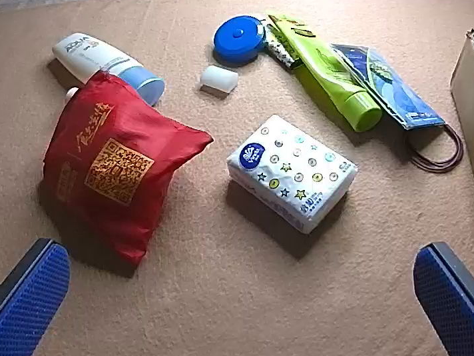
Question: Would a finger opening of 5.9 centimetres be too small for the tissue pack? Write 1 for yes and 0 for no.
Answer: 1

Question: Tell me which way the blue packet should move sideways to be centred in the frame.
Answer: left

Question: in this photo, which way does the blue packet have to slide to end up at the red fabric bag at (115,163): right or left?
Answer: left

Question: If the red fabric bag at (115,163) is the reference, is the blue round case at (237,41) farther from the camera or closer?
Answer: farther

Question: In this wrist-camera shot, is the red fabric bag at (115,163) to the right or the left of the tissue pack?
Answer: left

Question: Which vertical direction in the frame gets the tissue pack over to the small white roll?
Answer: up

